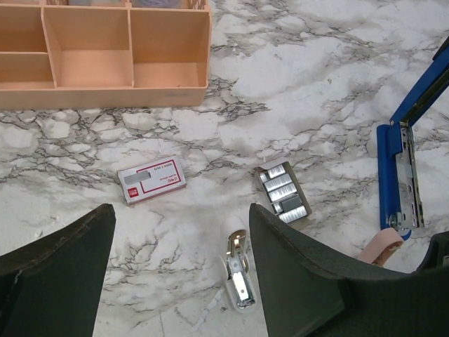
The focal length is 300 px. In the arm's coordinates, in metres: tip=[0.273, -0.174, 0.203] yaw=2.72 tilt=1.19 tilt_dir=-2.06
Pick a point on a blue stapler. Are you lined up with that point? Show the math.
Blue stapler: at (400, 203)
Going straight down, the gripper lands at: (160, 242)
Gap right in the picture ≈ 0.283 m
Gap up in the picture ≈ 0.044 m
Picture right, in the arm's axes = (cos(yaw), sin(yaw)) = (cos(2.72), sin(2.72)) = (-0.912, 0.409)
Picture up, in the arm's axes = (-sin(yaw), cos(yaw)) = (-0.409, -0.912)
Move = gap right × picture right + gap up × picture up = 0.283 × (-0.912, 0.409) + 0.044 × (-0.409, -0.912) = (-0.276, 0.076) m
Goal = tip + move = (0.273, -0.174) + (-0.276, 0.076) = (-0.003, -0.098) m
Distance to move = √((-0.276)² + 0.076²) = 0.286 m
Lined up (within 0.02 m)? 0.286 ≥ 0.02, so no
